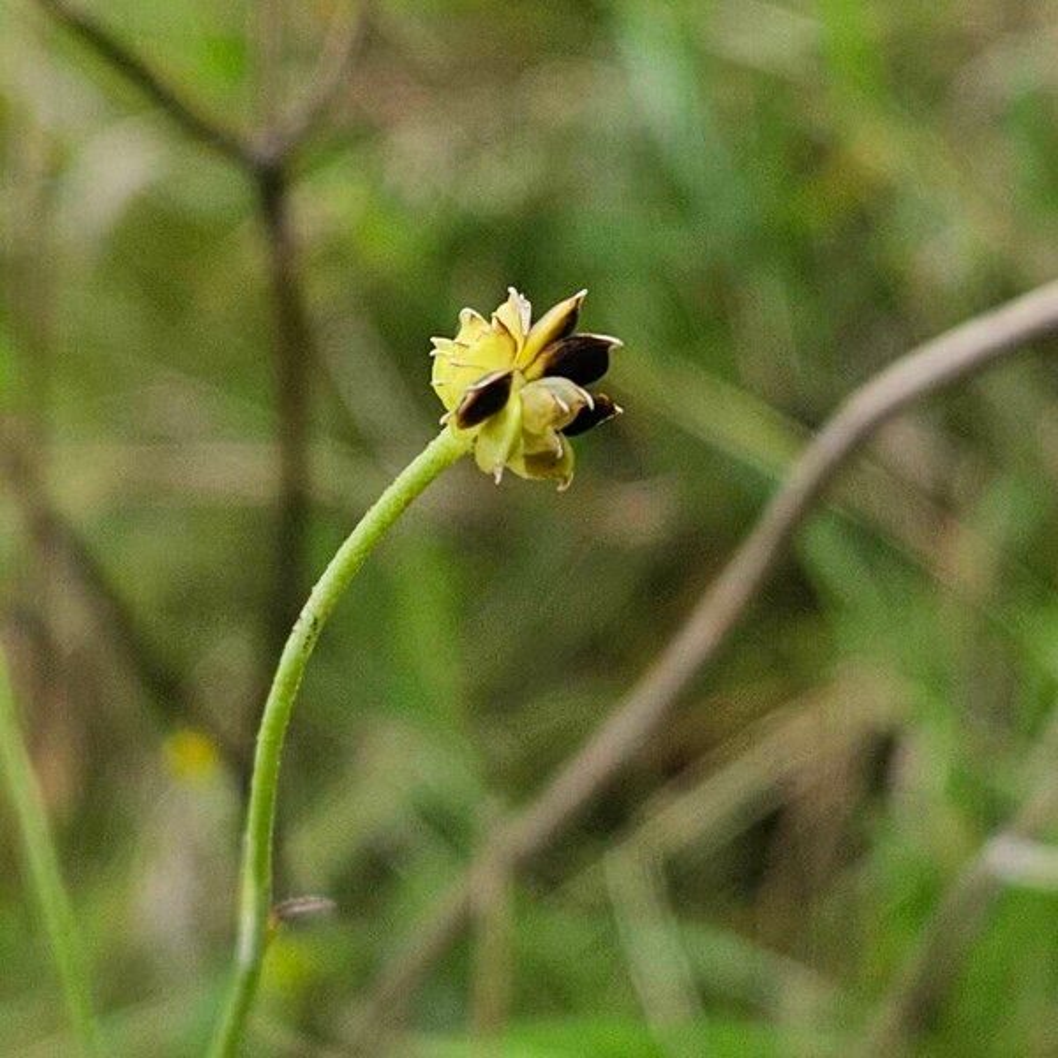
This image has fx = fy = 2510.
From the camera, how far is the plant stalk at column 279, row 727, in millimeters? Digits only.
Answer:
100
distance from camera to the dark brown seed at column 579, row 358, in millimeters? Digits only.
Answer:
96
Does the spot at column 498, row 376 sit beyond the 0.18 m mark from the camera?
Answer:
No
